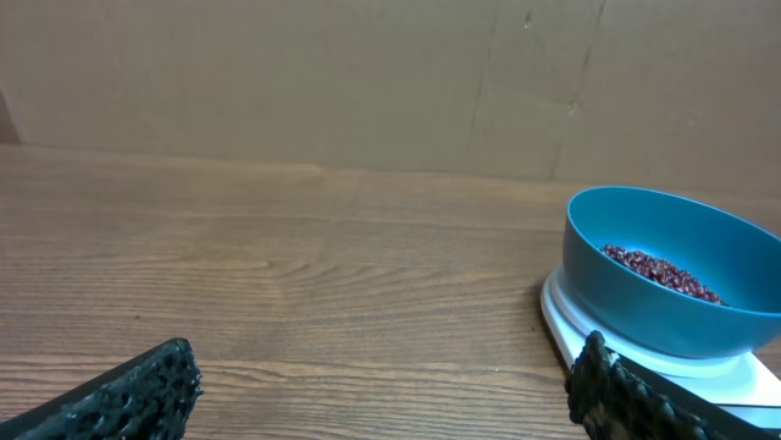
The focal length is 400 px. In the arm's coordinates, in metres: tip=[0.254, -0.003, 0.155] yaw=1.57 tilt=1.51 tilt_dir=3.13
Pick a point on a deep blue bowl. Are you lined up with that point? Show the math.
Deep blue bowl: pixel (652, 300)
Going straight down, the gripper lands: below the image
Gap right in the image ≈ 0.175 m
Gap up in the image ≈ 0.127 m
Image right, in the arm's axes = (cos(yaw), sin(yaw)) = (cos(1.57), sin(1.57)) = (0.001, 1.000)
Image up, in the arm's axes = (-sin(yaw), cos(yaw)) = (-1.000, 0.001)
Move = gap right · image right + gap up · image up = 0.175 · (0.001, 1.000) + 0.127 · (-1.000, 0.001) = (-0.127, 0.175) m
New position = tip + move = (0.254, -0.003) + (-0.127, 0.175) = (0.127, 0.172) m
Distance to move = √((-0.127)² + 0.175²) = 0.216 m
Lined up (within 0.02 m)? 0.216 ≥ 0.02, so no
